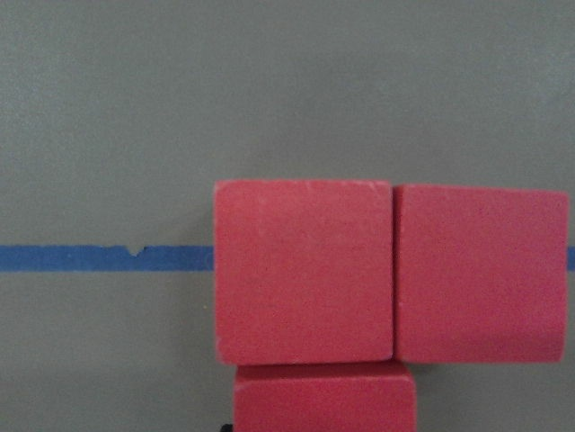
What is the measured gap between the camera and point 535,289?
122 millimetres

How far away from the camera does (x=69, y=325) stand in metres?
0.158

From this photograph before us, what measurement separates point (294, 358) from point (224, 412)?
0.216 feet

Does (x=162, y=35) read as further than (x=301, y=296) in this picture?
Yes

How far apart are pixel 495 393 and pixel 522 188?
8.6cm

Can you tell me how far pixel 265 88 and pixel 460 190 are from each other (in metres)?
0.086

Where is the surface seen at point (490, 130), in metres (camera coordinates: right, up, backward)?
(0.084, 0.036, -0.173)

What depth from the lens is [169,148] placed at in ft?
0.531

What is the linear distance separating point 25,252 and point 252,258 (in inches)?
3.86

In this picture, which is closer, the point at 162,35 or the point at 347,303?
the point at 347,303

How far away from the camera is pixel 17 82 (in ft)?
0.516

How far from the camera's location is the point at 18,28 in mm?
157

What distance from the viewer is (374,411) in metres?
0.116

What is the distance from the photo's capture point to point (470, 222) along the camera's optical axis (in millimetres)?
120

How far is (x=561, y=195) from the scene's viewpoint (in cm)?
12.3

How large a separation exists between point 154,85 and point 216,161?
0.123ft

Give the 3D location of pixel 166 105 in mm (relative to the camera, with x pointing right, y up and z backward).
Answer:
(-47, 43, -162)

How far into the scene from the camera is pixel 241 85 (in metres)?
0.164

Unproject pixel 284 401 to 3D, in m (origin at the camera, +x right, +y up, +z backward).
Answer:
(-0.001, -0.051, -0.115)

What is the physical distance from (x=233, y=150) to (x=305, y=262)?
6.7cm
